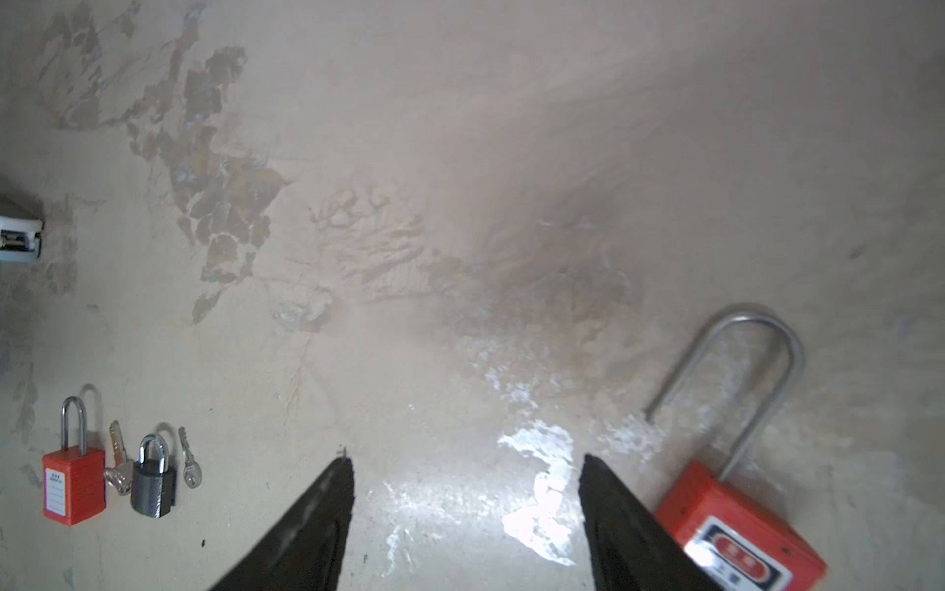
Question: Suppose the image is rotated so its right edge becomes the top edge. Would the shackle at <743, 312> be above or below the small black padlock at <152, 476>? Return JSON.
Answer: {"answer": "above"}

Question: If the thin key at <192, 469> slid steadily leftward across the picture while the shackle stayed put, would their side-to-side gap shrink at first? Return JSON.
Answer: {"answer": "no"}

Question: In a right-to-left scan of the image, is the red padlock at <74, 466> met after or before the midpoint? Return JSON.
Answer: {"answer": "after"}

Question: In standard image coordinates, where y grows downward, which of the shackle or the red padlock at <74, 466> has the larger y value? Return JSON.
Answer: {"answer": "the red padlock"}

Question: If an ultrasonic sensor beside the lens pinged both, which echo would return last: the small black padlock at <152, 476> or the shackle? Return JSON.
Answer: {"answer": "the small black padlock"}

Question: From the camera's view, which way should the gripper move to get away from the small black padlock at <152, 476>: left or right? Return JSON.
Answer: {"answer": "right"}

